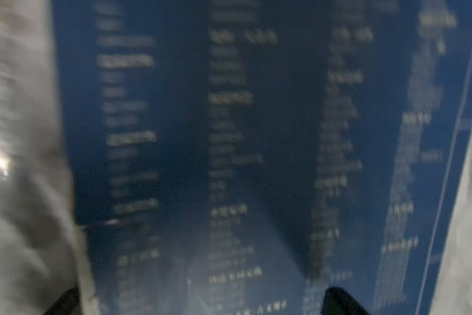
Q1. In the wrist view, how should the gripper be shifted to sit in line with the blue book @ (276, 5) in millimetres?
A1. right 17 mm, then up 79 mm

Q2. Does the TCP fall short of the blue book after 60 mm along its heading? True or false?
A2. false

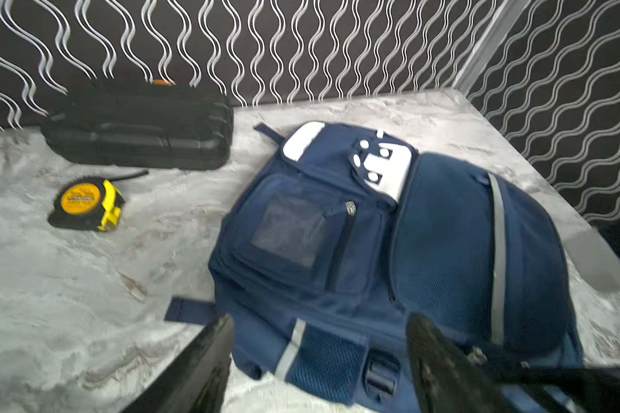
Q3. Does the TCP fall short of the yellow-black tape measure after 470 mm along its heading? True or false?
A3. false

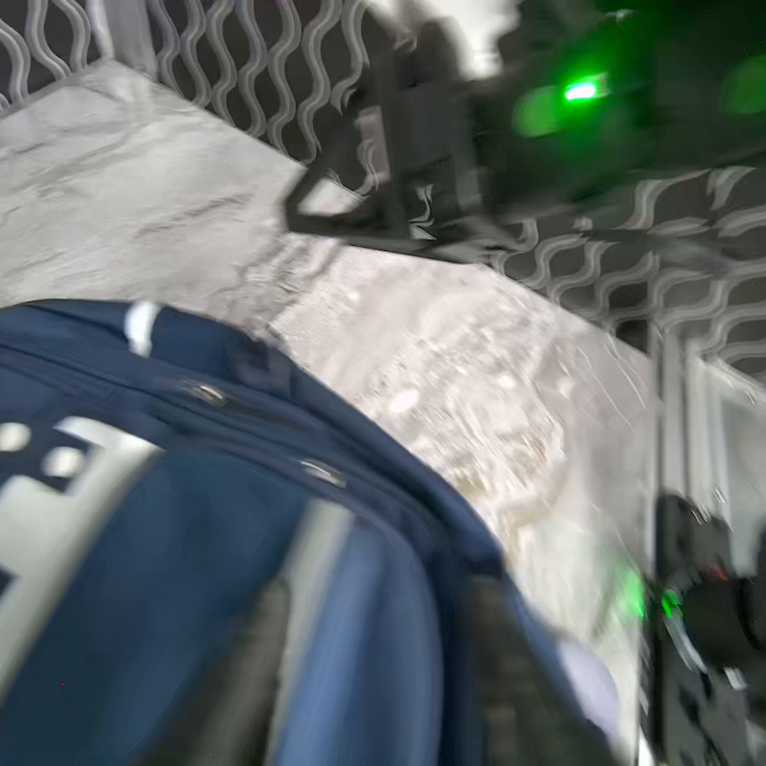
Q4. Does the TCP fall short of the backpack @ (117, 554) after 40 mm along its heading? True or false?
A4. true

